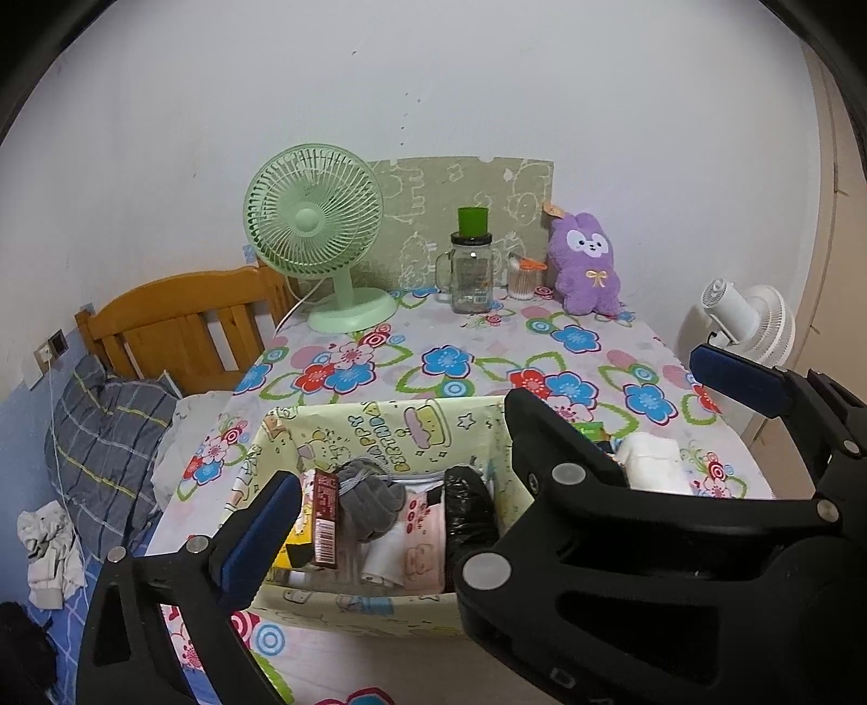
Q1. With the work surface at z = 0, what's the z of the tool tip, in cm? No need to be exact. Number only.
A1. 15

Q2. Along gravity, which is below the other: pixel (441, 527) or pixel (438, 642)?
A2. pixel (438, 642)

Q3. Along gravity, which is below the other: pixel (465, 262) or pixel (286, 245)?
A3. pixel (465, 262)

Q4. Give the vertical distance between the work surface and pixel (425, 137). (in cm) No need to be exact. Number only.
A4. 33

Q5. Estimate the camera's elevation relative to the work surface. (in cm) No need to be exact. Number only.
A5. 26

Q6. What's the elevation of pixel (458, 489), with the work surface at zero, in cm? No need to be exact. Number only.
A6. 5

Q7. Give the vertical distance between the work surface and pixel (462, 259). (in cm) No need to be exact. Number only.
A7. 10

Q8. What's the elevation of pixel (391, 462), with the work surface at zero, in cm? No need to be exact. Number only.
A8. 4

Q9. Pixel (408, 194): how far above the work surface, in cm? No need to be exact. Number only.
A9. 21

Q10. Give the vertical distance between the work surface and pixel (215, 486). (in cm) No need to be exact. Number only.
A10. 0

